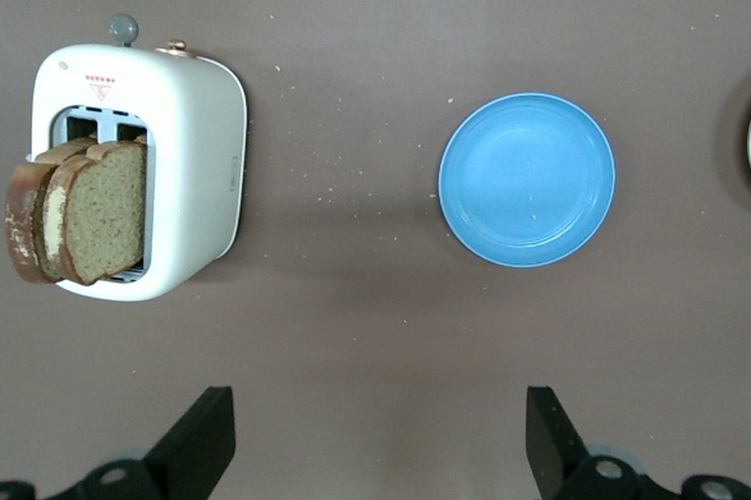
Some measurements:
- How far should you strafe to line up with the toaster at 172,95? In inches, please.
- Left by 7.4 in.
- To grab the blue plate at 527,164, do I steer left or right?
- Right.
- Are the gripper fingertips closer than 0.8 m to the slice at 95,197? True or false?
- True.
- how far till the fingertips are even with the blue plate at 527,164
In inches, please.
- Roughly 16.4 in.
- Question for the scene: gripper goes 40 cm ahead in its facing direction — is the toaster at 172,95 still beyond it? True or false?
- False.
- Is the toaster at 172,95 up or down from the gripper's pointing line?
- Up.
